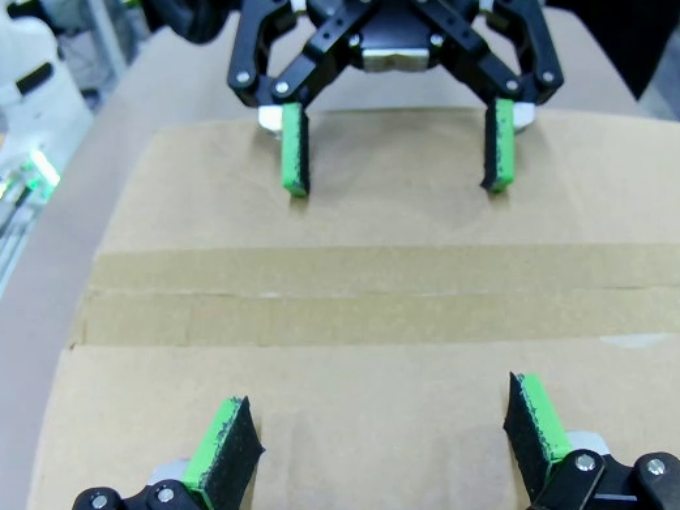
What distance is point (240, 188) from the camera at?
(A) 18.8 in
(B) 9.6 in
B

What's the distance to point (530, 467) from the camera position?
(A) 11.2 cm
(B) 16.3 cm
A

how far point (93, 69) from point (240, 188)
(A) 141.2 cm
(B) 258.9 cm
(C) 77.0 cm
B

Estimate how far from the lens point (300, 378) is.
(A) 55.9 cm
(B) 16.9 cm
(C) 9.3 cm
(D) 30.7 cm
B

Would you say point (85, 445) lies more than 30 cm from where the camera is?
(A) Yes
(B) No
B

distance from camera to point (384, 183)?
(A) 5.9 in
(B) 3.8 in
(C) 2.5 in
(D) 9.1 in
D

